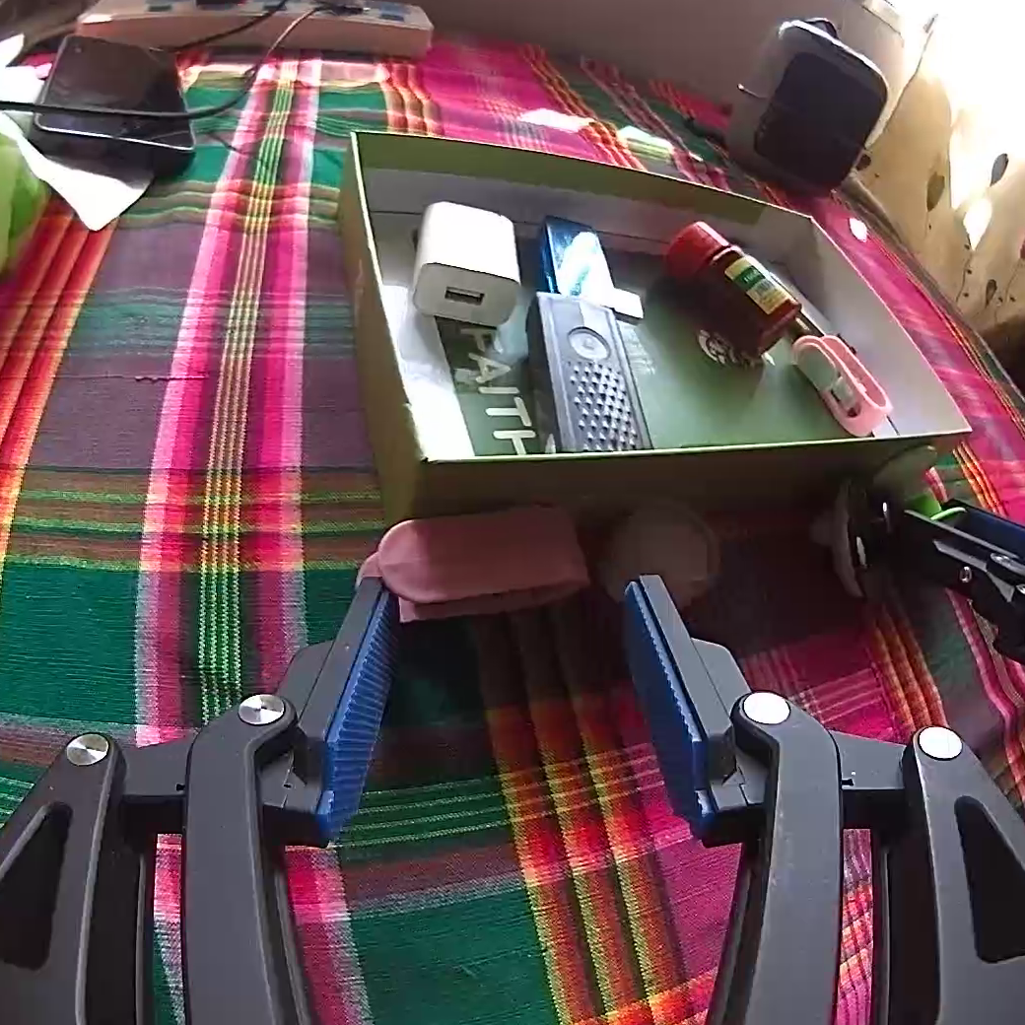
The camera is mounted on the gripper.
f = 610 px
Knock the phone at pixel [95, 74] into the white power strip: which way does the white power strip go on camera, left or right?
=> Right.
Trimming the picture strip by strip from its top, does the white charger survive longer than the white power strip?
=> Yes.
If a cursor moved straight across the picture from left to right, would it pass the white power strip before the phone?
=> No.
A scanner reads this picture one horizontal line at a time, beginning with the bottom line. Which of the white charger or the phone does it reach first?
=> The white charger.
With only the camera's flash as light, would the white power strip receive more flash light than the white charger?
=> No.
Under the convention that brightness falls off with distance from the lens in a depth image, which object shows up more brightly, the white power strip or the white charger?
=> The white charger.
